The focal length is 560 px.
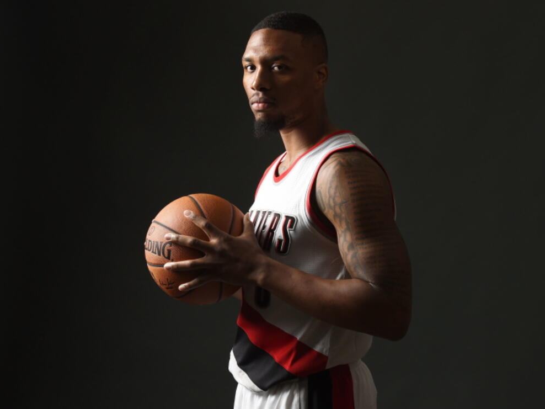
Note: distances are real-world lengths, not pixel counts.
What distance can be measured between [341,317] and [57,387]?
2.39 m

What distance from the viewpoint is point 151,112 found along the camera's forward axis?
3.08 metres

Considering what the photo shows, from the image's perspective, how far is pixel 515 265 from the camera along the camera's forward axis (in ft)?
9.34

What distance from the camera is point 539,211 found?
112 inches

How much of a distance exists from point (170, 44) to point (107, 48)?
13.5 inches

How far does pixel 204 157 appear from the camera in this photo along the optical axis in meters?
3.07

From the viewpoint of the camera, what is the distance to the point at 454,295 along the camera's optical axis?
2.87 meters

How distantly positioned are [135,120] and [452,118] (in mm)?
1680

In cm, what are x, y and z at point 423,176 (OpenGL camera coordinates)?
(78, 15, -291)

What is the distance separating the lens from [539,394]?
2846mm

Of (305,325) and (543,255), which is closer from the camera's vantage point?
(305,325)

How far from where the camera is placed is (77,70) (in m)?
3.08

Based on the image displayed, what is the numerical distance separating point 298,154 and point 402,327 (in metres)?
0.54

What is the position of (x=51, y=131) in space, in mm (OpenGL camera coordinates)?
(-1206, 396, -3064)

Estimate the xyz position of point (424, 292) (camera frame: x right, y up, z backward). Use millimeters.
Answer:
(778, -452, -2884)

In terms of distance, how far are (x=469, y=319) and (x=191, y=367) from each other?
1.48 meters

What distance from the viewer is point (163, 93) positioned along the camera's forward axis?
3083mm

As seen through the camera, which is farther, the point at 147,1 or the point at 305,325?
the point at 147,1

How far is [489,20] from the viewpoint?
2869 mm

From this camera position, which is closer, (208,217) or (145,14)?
(208,217)

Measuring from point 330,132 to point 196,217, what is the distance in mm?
455
